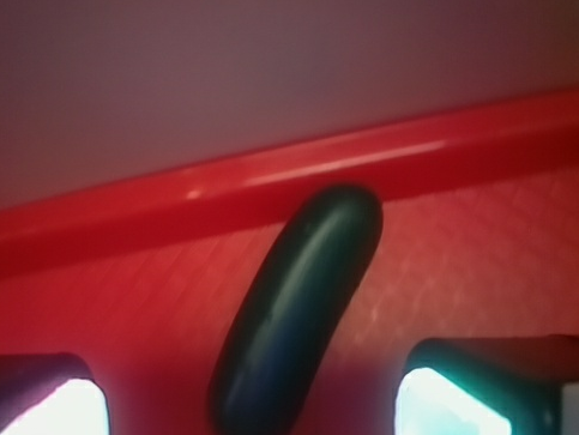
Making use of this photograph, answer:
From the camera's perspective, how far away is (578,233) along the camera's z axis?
0.12 metres

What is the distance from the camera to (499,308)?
117mm

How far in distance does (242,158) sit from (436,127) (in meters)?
0.06

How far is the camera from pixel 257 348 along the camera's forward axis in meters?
0.10

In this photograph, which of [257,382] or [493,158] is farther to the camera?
[493,158]

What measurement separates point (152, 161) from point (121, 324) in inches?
2.10

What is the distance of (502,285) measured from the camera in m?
0.12

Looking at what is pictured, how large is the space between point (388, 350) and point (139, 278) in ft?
0.26

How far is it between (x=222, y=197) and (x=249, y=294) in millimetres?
32

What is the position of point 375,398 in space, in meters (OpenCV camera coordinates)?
(0.025, 0.051, 0.112)

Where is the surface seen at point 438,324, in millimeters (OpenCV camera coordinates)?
(43, 31, 117)

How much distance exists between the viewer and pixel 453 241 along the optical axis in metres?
0.12

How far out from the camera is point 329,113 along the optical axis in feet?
0.38

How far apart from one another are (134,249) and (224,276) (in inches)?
1.26

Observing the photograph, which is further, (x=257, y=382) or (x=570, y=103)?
(x=570, y=103)

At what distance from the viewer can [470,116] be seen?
0.12 m

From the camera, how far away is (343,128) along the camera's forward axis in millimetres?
124

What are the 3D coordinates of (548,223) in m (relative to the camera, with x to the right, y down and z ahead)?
(0.077, 0.002, 0.122)

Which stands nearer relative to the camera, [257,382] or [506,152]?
[257,382]

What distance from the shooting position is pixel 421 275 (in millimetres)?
121

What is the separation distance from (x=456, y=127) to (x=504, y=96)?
0.70 inches
